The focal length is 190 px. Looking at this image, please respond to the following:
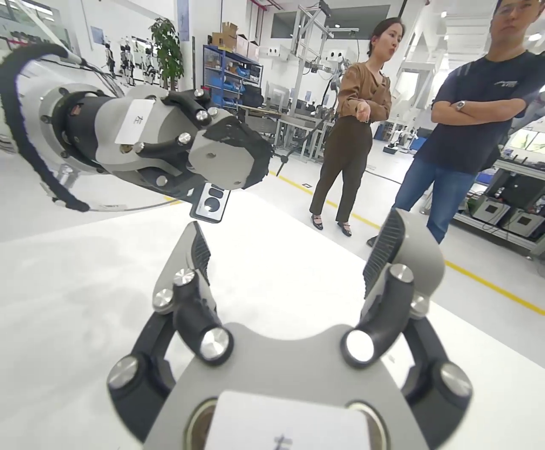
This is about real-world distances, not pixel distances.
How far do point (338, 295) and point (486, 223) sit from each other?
3.13 metres

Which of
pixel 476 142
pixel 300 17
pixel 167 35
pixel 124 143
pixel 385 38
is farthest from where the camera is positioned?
pixel 167 35

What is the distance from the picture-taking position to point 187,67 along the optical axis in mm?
4166

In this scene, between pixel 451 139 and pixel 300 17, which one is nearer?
pixel 451 139

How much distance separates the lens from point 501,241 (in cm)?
241.0

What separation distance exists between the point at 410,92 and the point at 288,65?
10.400 ft

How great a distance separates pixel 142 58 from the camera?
14.587 ft

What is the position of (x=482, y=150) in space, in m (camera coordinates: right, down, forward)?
(1.097, -0.338, 1.075)

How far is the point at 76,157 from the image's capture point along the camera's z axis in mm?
156

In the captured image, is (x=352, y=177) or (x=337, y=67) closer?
(x=352, y=177)

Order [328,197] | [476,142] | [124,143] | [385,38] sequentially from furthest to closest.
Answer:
1. [328,197]
2. [385,38]
3. [476,142]
4. [124,143]

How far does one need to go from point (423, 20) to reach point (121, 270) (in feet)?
20.71

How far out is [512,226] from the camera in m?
2.25

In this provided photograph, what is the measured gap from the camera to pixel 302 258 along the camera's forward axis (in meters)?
0.42

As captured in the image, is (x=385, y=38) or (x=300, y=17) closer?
(x=385, y=38)

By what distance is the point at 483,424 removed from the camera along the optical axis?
0.741ft

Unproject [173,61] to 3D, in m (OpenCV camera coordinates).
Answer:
(-2.517, -3.254, 4.146)

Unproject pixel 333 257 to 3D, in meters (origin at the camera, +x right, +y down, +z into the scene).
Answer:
(0.102, 0.109, 0.439)

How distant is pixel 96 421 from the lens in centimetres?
16.5

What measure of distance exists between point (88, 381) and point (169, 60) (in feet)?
18.75

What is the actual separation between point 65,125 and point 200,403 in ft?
0.69

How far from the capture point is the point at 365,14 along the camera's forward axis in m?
4.09

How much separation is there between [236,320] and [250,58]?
548.9cm
